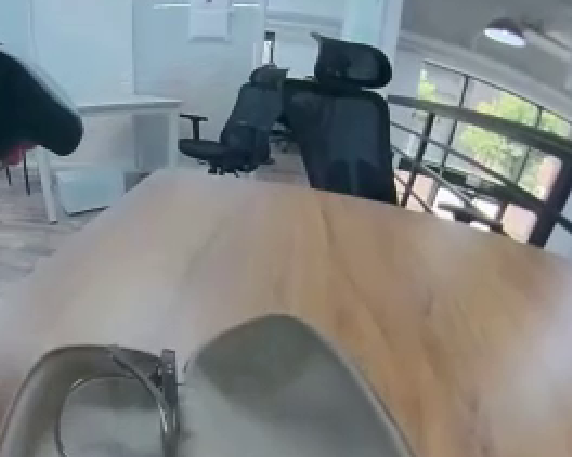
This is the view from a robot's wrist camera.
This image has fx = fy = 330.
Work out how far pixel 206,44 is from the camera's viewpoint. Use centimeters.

275.6 centimeters.

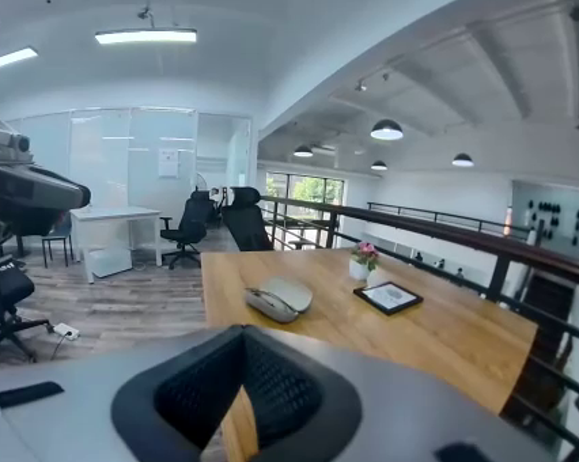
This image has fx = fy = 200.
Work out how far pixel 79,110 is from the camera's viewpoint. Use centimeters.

196.1 centimeters.

